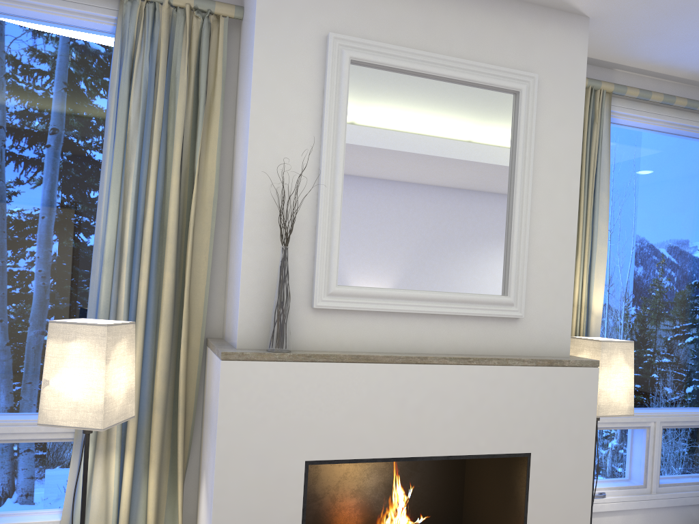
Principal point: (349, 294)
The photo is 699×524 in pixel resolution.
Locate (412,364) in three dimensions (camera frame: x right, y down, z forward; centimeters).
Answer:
(22, 24, 211)

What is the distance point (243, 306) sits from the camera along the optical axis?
2008 millimetres

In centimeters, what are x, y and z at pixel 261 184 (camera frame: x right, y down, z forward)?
(-29, -37, 202)

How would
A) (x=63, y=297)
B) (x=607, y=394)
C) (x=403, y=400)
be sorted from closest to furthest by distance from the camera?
(x=403, y=400), (x=63, y=297), (x=607, y=394)

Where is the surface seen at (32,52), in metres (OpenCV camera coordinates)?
(-1.16, -0.88, 2.21)

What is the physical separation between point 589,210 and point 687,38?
2.64 ft

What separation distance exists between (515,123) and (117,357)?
1654 mm

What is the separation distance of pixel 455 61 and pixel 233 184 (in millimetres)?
937

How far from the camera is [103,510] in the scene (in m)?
2.18

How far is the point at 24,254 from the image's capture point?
87.1 inches

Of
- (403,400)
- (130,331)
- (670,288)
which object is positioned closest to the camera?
(130,331)

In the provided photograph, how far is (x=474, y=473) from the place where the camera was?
262 cm

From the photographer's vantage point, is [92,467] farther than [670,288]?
No

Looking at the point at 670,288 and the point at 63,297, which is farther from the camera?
the point at 670,288

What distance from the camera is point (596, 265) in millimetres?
2831

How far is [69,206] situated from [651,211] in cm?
276

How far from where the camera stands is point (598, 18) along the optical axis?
7.96ft

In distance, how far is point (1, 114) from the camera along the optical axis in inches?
85.8

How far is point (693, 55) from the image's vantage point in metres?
2.73

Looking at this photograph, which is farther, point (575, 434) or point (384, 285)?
point (575, 434)

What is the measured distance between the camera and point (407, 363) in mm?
2100

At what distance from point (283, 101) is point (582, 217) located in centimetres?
155

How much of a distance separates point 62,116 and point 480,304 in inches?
67.1
